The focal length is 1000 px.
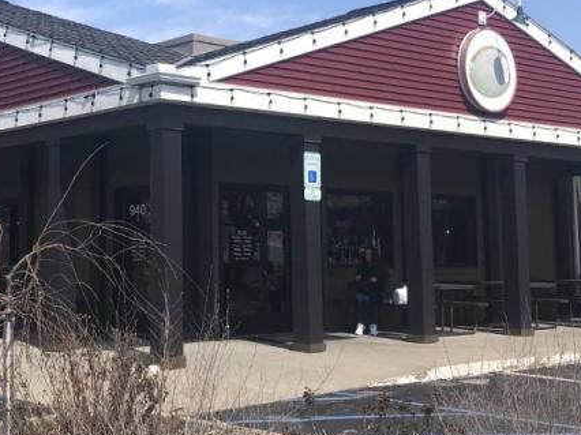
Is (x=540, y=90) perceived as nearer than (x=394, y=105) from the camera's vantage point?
No

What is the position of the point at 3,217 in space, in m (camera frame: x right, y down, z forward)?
(-5.12, 0.01, 17.45)

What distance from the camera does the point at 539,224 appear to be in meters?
21.8

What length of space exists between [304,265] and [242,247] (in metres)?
3.06

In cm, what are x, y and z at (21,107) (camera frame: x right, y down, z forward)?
(-381, -156, 1377)

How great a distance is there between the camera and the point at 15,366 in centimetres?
574

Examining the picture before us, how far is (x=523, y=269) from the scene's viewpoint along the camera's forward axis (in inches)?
648

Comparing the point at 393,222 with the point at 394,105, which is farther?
the point at 393,222

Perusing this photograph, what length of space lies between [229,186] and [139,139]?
5.33 feet

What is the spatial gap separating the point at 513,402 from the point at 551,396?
0.22 metres

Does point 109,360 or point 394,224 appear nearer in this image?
point 109,360

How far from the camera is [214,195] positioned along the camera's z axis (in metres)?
15.7

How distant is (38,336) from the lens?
6036 millimetres

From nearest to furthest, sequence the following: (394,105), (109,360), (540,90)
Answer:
(109,360) → (394,105) → (540,90)

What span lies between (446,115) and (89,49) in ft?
19.2

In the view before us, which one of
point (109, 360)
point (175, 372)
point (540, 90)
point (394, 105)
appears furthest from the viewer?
point (540, 90)

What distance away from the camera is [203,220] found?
15.2m

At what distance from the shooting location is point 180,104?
11.8 meters

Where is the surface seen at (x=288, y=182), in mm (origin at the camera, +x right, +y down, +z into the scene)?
(-42, -604, 16931)

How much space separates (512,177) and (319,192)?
476 cm

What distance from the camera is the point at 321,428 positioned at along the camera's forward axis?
7.88m

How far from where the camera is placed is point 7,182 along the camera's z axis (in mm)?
17754

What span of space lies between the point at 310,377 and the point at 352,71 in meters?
4.77
